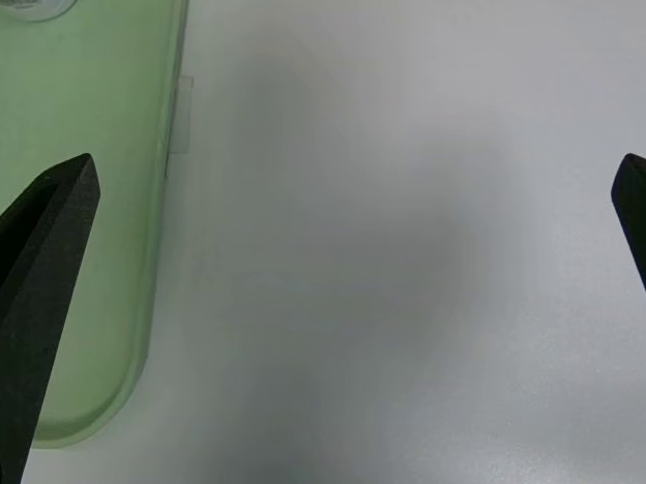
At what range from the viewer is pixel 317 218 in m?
0.241

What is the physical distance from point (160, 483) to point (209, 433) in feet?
0.080

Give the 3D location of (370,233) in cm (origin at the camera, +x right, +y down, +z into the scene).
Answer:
(1.6, -0.3, 23.8)

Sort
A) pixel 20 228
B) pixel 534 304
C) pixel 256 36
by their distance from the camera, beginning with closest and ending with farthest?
pixel 20 228, pixel 534 304, pixel 256 36

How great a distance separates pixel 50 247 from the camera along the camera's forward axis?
0.308 ft

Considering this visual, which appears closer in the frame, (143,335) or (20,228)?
(20,228)

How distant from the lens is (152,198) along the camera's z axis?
247 mm

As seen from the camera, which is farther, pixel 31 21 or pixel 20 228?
pixel 31 21

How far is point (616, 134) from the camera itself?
0.231 metres

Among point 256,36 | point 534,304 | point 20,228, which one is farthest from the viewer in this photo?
point 256,36

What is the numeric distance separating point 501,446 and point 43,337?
169 millimetres

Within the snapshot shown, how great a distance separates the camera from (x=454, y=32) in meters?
0.244

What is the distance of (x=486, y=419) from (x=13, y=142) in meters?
0.205

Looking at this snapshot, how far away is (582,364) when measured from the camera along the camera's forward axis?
0.222 meters

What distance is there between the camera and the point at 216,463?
234mm

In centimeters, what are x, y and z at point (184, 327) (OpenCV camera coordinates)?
(-5.0, 3.1, 24.3)

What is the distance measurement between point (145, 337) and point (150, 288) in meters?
0.018

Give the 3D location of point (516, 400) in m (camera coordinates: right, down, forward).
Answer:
(0.062, 0.051, 0.224)

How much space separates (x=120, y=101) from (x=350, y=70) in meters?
0.090

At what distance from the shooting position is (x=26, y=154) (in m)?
0.260

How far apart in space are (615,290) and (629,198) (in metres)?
0.120

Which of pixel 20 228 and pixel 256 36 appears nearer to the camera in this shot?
pixel 20 228

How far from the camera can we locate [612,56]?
0.235m
